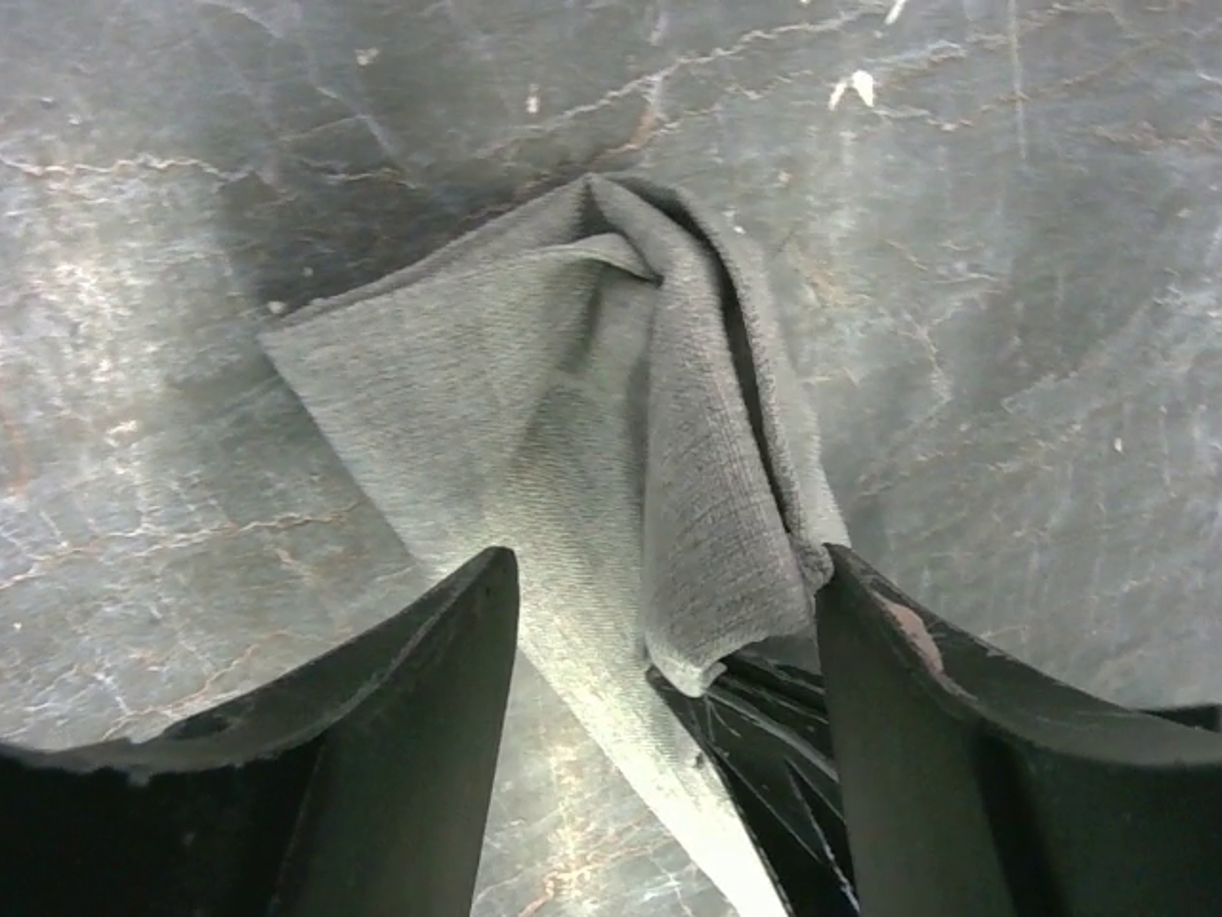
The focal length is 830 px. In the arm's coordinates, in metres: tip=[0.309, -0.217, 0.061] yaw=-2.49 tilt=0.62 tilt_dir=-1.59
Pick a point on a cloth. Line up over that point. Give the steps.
Cloth: pixel (545, 386)
Spot straight below the gripper: (642, 539)
Gap right in the image ≈ -0.010 m
Gap up in the image ≈ 0.024 m
Image right, in the arm's axes = (cos(yaw), sin(yaw)) = (cos(-2.49), sin(-2.49)) = (-0.795, -0.606)
Image up, in the arm's axes = (-sin(yaw), cos(yaw)) = (0.606, -0.795)
Move = gap right × image right + gap up × image up = -0.010 × (-0.795, -0.606) + 0.024 × (0.606, -0.795) = (0.022, -0.013) m
Goal = tip + move = (0.309, -0.217) + (0.022, -0.013) = (0.331, -0.230) m
Distance to move = √(0.022² + (-0.013)²) = 0.026 m
Lined up already (within 0.02 m)? 0.026 ≥ 0.02, so no
